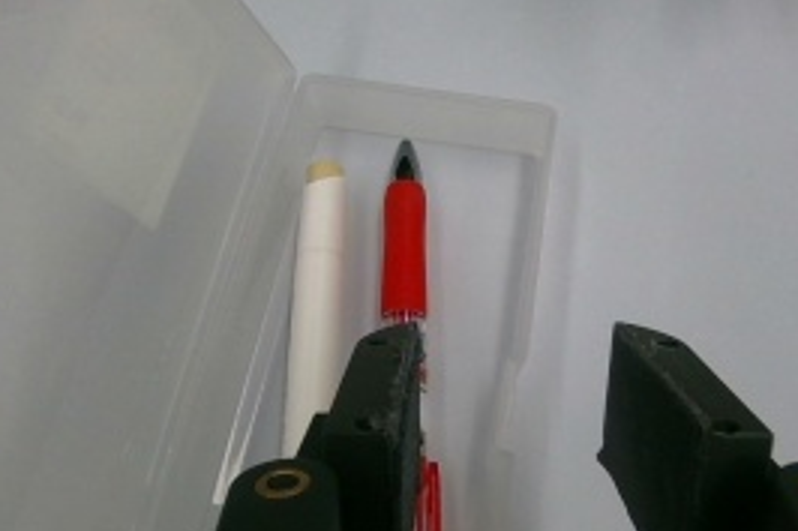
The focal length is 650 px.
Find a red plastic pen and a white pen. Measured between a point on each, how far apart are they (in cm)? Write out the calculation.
Red plastic pen: pixel (403, 250), depth ~ 16.9 cm
White pen: pixel (316, 295), depth ~ 17.1 cm
Gap across the image ~ 2.6 cm
Depth gap = 17.1 - 16.9 = 0.2 cm
Total distance = sqrt(gap across the image**2 + depth gap**2) = sqrt(2.6**2 + 0.2**2) = 2.6 cm
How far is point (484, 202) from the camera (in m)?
0.187
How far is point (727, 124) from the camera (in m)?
0.199
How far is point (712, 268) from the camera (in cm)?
18.0
